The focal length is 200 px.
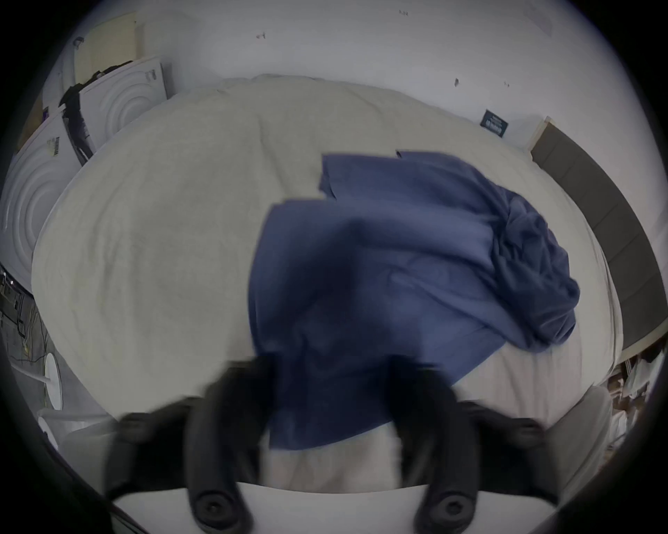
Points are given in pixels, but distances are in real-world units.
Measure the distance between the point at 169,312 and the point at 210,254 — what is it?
0.06 m

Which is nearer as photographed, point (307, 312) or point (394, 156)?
point (307, 312)

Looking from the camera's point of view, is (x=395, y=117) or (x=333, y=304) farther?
(x=395, y=117)

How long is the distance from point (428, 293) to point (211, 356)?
17.0 centimetres

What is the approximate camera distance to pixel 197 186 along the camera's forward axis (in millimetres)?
171

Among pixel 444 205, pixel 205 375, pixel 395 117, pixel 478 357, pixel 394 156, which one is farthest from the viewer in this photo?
pixel 395 117

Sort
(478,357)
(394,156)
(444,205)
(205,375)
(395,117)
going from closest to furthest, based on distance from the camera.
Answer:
(205,375) → (478,357) → (444,205) → (394,156) → (395,117)

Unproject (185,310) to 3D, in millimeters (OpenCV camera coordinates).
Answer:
(-104, 30, 112)

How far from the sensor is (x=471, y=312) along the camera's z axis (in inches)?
6.02

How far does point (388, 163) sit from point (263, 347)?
20.4cm

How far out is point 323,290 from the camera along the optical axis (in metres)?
0.15

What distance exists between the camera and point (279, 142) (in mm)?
224

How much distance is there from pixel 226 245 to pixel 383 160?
173 millimetres

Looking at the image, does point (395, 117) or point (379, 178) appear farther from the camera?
point (395, 117)

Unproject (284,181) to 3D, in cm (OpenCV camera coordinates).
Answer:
(-5.0, -8.8, 18.4)

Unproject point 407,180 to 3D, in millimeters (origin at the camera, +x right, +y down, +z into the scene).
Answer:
(76, -91, 183)

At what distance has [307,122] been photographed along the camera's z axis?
0.870 ft

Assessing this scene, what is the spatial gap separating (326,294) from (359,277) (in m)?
0.03

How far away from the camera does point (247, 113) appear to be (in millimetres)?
280

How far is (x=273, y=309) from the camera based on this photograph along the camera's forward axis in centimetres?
13.7

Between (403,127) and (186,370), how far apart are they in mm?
475

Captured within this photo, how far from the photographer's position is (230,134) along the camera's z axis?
0.761ft

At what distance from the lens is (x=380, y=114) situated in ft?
1.13
